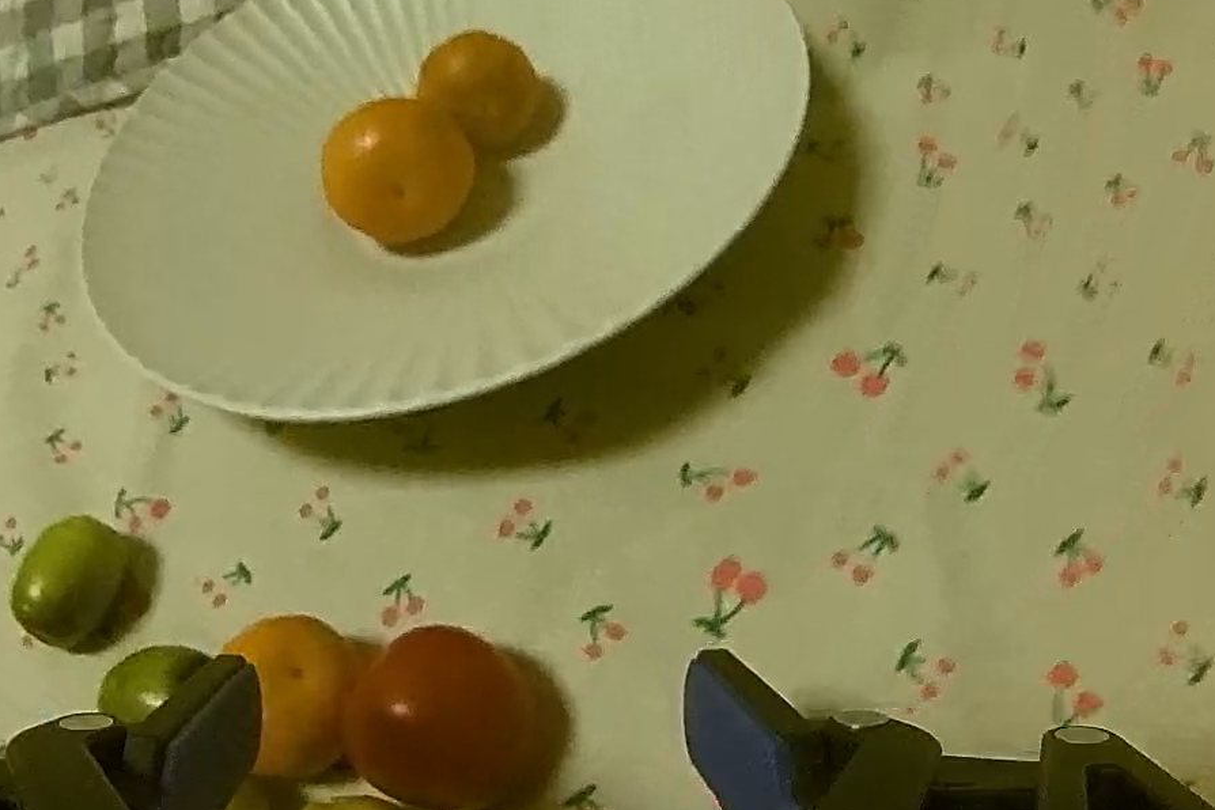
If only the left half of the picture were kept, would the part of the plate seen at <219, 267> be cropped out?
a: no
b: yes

a: no

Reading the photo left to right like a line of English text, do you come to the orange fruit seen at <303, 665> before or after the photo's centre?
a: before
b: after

a: before

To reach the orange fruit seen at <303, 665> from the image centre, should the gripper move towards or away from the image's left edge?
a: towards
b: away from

a: towards

